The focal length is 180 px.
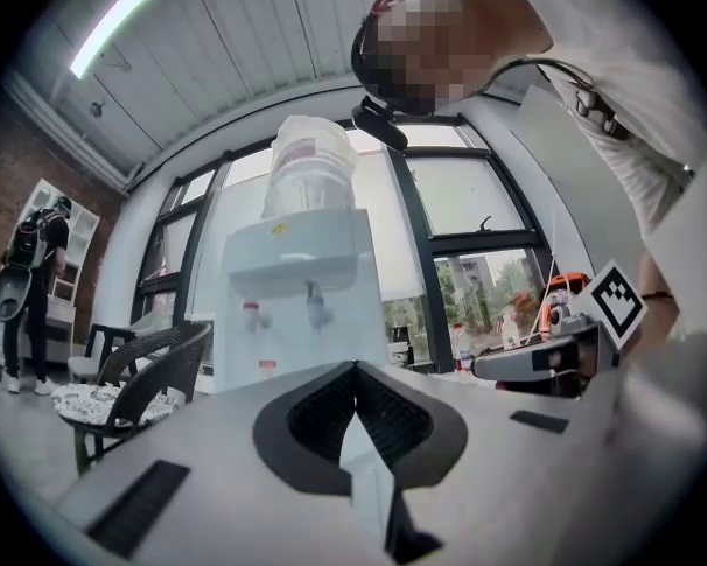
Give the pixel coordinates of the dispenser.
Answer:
(306, 290)

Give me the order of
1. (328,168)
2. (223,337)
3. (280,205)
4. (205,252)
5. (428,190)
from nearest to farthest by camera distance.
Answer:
(223,337) < (280,205) < (328,168) < (428,190) < (205,252)

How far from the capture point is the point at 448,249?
0.904 meters

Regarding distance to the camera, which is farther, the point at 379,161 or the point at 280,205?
the point at 379,161

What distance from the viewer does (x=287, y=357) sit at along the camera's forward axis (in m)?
0.265

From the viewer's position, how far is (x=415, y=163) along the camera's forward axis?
1109 mm

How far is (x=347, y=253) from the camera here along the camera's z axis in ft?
0.878

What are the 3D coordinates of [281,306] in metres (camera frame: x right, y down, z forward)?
(-0.124, 0.041, 0.291)

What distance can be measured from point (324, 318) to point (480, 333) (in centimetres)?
96.3

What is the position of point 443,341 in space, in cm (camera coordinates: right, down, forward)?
(42.3, 27.5, 75.6)

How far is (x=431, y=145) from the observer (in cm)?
123.0

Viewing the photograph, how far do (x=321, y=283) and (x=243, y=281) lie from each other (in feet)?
0.482

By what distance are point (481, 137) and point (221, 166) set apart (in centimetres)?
253.1

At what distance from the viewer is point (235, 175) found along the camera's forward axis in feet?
4.603

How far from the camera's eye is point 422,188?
3.428 feet

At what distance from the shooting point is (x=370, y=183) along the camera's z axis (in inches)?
44.34

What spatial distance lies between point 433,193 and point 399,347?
1002 mm

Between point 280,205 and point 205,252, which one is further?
point 205,252
